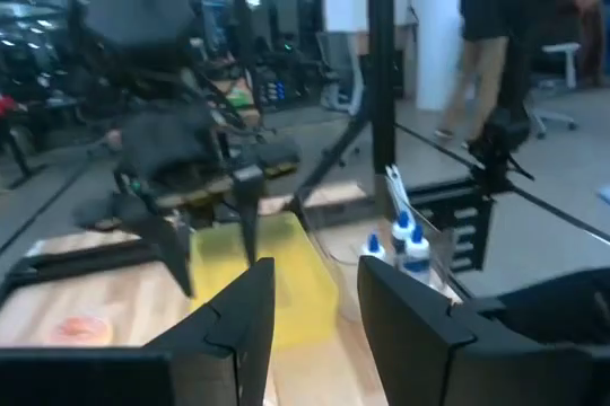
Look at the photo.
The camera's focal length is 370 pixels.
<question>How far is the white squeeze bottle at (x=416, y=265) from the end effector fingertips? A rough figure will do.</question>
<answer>16 in</answer>
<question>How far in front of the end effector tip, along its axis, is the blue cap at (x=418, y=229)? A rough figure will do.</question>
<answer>13 in</answer>
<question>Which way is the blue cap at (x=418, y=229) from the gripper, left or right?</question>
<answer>right</answer>
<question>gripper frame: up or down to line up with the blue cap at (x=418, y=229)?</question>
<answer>down</answer>
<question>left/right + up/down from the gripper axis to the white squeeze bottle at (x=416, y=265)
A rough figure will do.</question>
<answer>right 6 in, down 7 in</answer>
